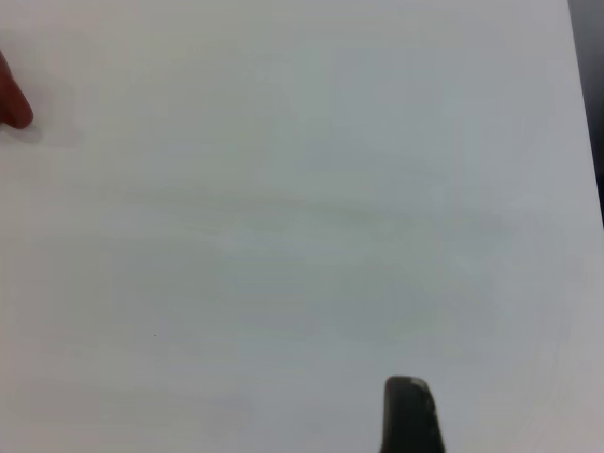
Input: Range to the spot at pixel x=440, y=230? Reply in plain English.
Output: It's roughly 547 millimetres from the lens.
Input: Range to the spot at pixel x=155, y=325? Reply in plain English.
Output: It's roughly 492 millimetres from the lens.
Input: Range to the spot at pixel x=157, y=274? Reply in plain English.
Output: It's roughly 514 millimetres from the lens.
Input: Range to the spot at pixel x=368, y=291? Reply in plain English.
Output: It's roughly 516 millimetres from the lens.
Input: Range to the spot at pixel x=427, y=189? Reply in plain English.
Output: It's roughly 567 millimetres from the lens.
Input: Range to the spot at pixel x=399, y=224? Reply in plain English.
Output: It's roughly 548 millimetres from the lens.
